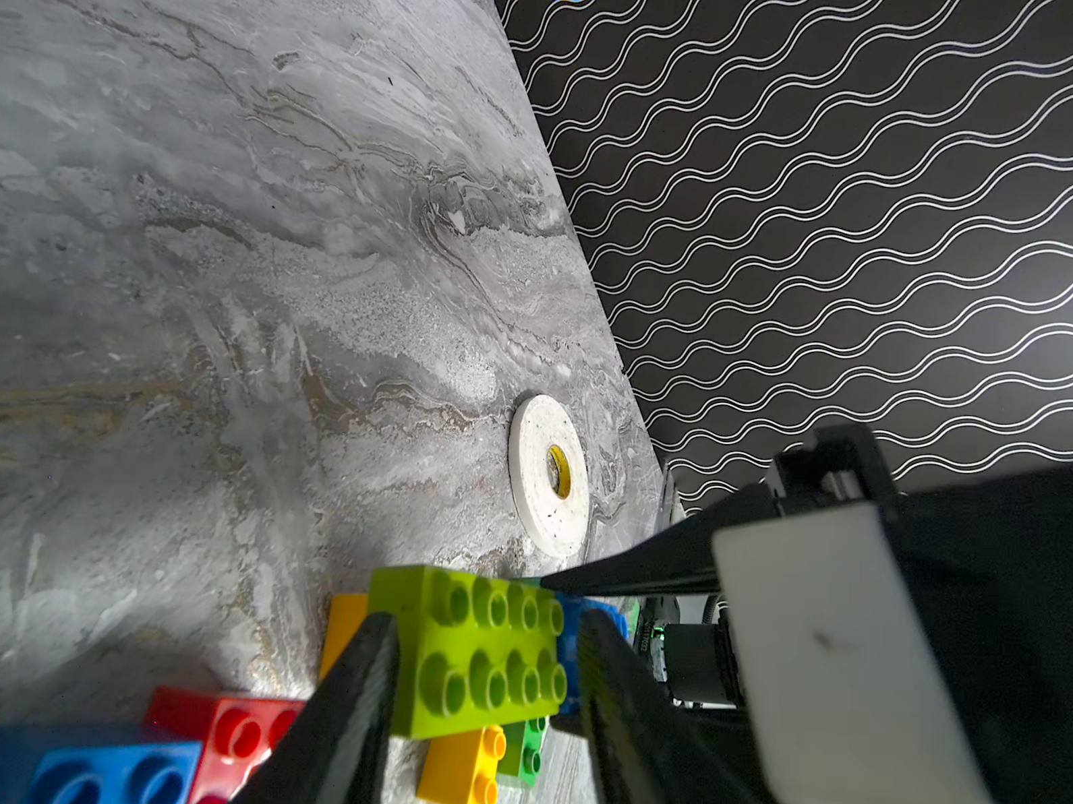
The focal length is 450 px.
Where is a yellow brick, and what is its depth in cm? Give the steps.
Location: (459, 776)
Edges: (426, 759), (496, 770)
Apparent size = √((496 − 426)² + (770 − 759)²) = 71 px
Real size ≈ 3.2 cm
Distance = focal length × real size / apparent size = 450 × 3.2 / 71 = 20.3 cm
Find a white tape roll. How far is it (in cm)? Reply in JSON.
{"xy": [545, 453], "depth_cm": 36.0}
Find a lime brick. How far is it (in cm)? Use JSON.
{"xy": [482, 672], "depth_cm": 10.9}
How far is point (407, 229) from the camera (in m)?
0.294
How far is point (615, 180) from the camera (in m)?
0.614
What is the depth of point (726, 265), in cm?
58.7
